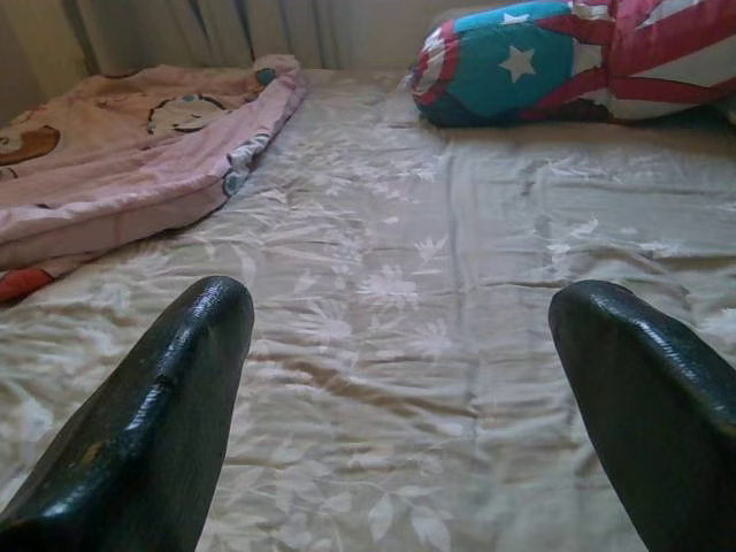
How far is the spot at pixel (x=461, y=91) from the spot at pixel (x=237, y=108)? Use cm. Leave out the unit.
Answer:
49.1
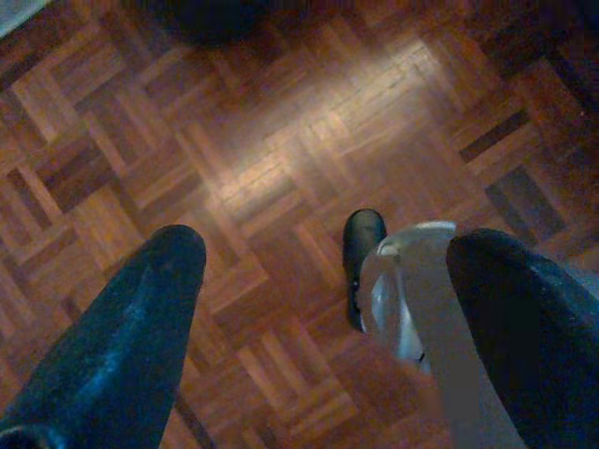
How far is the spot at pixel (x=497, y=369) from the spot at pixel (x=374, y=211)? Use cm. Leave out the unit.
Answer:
54.8
